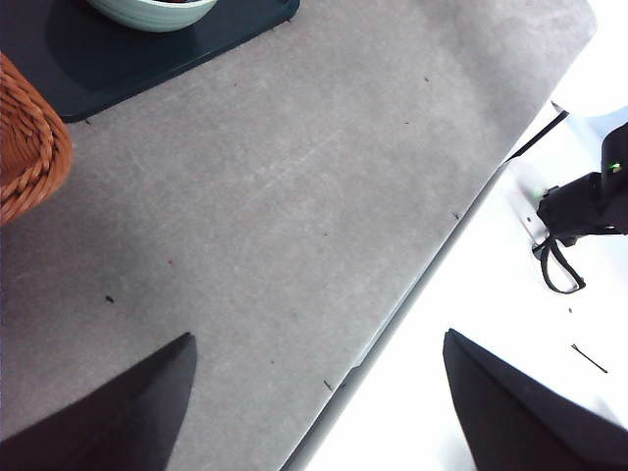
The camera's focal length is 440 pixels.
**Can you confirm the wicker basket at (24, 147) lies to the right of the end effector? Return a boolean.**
False

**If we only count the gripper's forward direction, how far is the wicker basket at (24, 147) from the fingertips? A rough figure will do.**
The wicker basket at (24, 147) lies ahead of the gripper tips, along the gripper axis, by 0.13 meters.

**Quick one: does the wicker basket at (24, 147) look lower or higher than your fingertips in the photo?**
The wicker basket at (24, 147) is higher in the photo.

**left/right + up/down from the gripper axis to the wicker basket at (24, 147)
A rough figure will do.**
The in-plane displacement from the gripper axis to the wicker basket at (24, 147) amounts to 0.16 meters left and 0.03 meters up.

